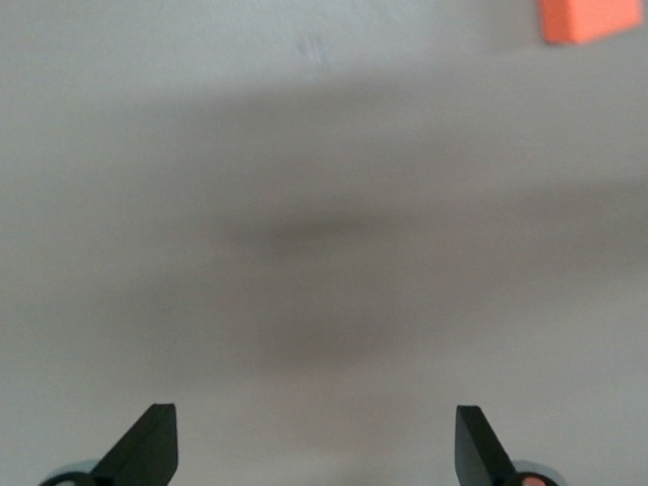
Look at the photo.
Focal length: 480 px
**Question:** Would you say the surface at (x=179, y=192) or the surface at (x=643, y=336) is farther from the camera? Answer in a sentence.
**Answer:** The surface at (x=643, y=336) is deeper.

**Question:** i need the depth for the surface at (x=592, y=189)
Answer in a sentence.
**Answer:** The camera is 430mm from the surface at (x=592, y=189).

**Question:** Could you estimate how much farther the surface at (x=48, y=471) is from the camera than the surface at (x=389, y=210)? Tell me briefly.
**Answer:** 103mm farther.

